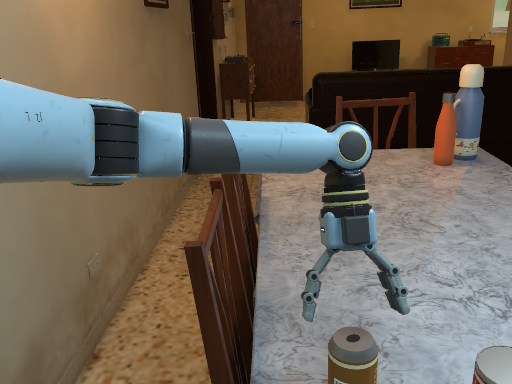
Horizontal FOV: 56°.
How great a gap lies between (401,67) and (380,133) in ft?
15.057

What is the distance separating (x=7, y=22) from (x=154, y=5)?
1.652 metres

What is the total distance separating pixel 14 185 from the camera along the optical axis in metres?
1.478

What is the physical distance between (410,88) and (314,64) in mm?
4479

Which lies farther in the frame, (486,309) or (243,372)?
(243,372)

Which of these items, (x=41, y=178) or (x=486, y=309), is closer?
(x=41, y=178)

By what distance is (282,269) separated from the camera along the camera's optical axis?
1.075 meters

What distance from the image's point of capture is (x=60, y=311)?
1.755 m

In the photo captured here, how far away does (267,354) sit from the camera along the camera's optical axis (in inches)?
31.61

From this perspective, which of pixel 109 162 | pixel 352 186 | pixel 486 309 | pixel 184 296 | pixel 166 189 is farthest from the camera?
pixel 166 189

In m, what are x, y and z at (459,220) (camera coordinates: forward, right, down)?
(1.288, 0.549, 0.077)

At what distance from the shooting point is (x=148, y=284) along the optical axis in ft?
8.244

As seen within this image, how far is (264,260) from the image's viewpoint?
3.672 feet

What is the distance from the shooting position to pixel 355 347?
62.6 cm

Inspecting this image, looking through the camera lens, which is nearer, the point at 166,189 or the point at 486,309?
the point at 486,309

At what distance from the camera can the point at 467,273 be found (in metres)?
1.025

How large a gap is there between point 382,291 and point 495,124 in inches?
120.53

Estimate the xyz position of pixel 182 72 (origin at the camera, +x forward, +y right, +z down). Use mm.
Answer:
(3823, -589, -957)

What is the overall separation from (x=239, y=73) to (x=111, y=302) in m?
4.040

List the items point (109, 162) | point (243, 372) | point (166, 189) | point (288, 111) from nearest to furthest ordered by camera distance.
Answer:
point (109, 162), point (243, 372), point (166, 189), point (288, 111)

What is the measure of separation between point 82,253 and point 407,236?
4.348 feet

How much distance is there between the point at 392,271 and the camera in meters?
0.636

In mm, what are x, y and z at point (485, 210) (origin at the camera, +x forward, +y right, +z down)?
(1346, 647, 52)
